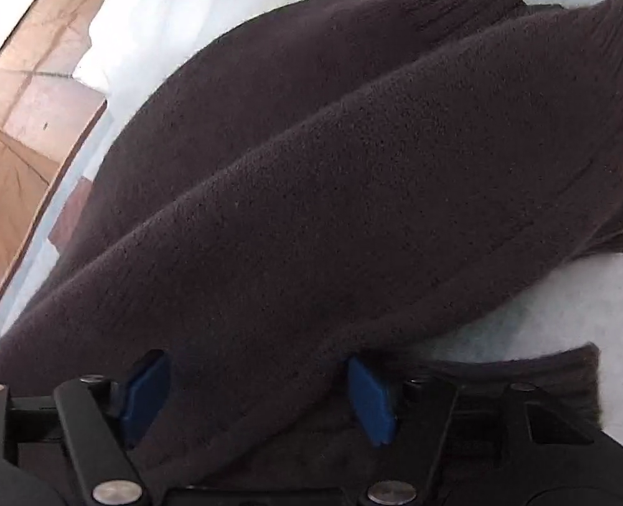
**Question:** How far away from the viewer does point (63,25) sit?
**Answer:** 723mm

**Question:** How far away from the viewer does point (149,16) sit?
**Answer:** 308mm

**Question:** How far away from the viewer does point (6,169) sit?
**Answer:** 573mm

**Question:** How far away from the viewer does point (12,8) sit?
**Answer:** 1049mm

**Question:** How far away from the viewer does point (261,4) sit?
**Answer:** 243mm

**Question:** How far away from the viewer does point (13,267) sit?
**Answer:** 435mm

